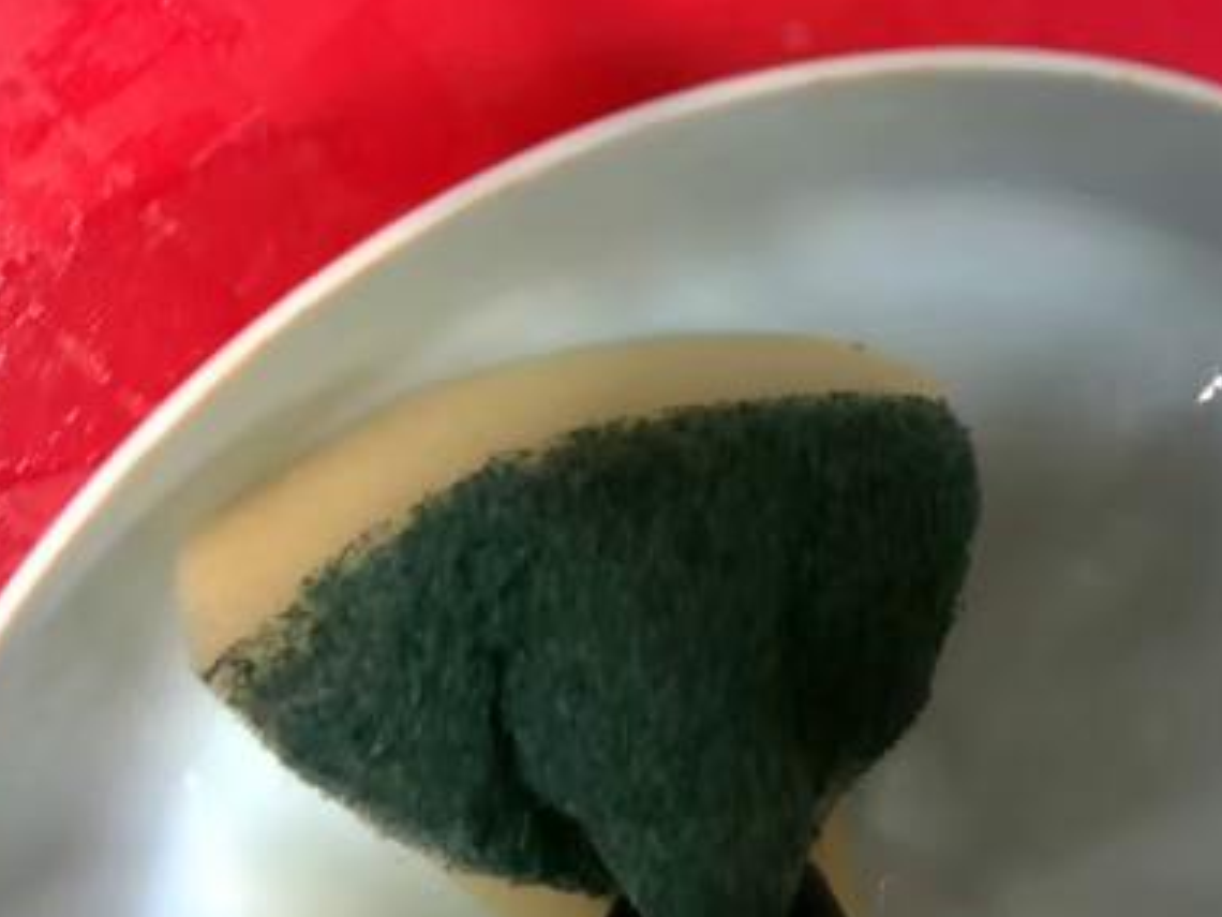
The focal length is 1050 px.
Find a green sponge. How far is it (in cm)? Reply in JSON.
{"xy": [590, 677], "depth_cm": 7.3}
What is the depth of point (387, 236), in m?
0.087
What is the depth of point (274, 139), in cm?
8.4
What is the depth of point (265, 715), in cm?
7.9
